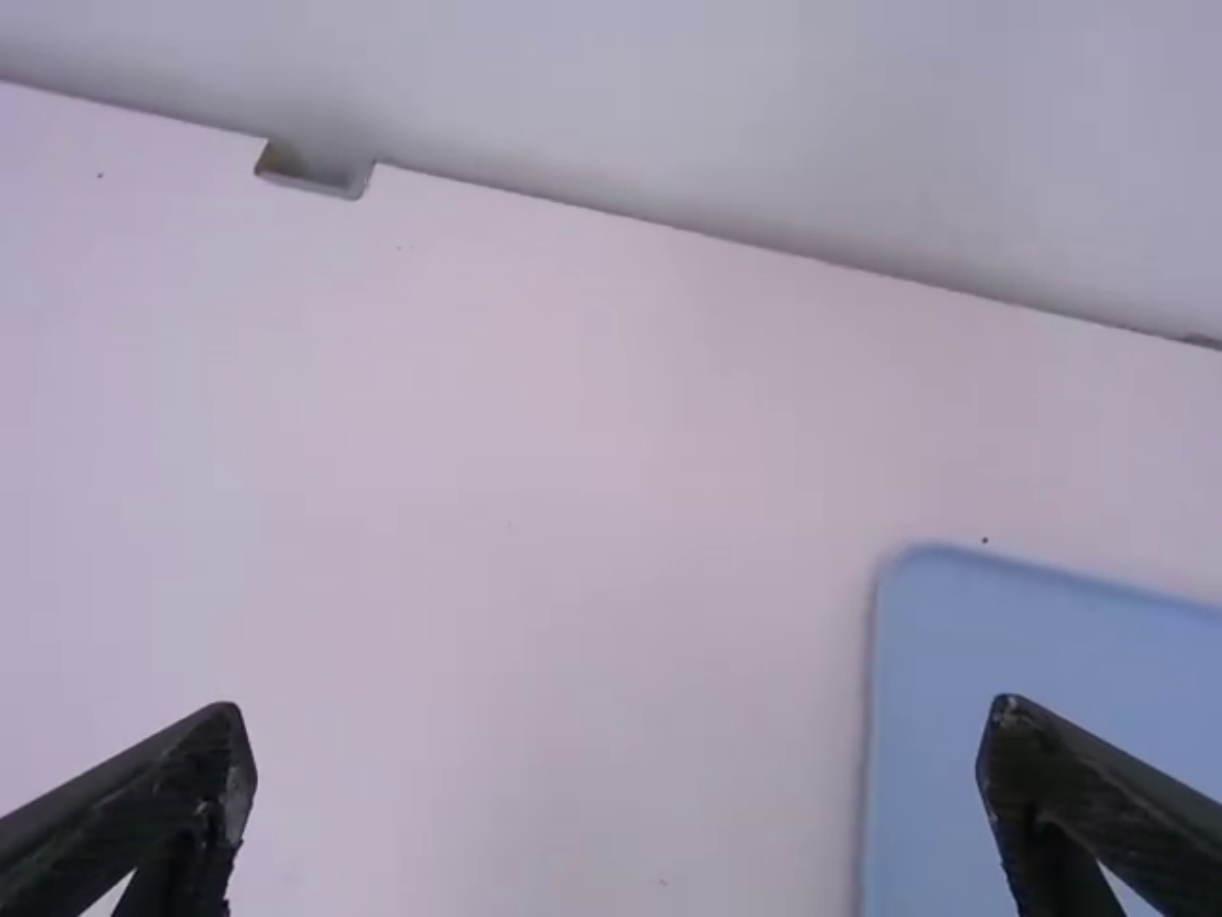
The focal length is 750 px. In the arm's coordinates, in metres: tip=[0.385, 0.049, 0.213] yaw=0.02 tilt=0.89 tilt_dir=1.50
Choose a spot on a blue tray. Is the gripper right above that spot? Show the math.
Blue tray: pixel (974, 629)
Where the gripper would land: (554, 794)
Error right in the image ≈ 0.207 m
Error up in the image ≈ 0.074 m
Image right, in the arm's axes = (cos(yaw), sin(yaw)) = (cos(0.02), sin(0.02)) = (1.000, 0.020)
Image up, in the arm's axes = (-sin(yaw), cos(yaw)) = (-0.020, 1.000)
Move = error right * image right + error up * image up = 0.207 * (1.000, 0.020) + 0.074 * (-0.020, 1.000) = (0.206, 0.078) m
New position = tip + move = (0.385, 0.049) + (0.206, 0.078) = (0.591, 0.127) m
Length of the move = sqrt(0.206^2 + 0.078^2) = 0.220 m
Lined up (within 0.02 m)? 0.220 >= 0.02, so no
